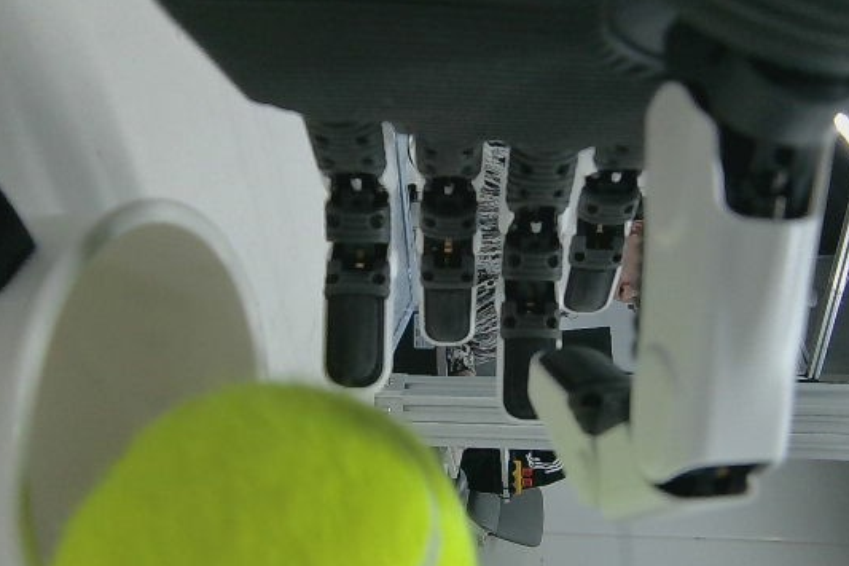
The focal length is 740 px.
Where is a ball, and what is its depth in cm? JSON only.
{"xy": [271, 555], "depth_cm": 10.3}
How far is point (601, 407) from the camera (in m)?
0.102
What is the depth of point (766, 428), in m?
0.081
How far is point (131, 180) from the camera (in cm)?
28.9
